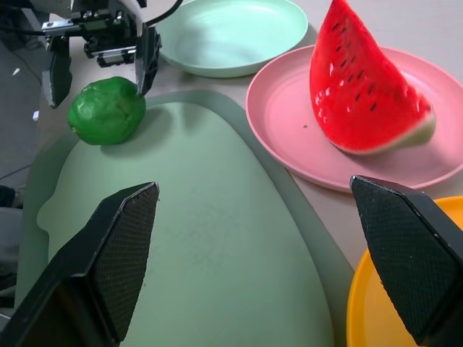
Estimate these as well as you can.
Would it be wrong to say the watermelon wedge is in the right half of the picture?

no

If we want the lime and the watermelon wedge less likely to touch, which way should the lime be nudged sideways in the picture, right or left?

left

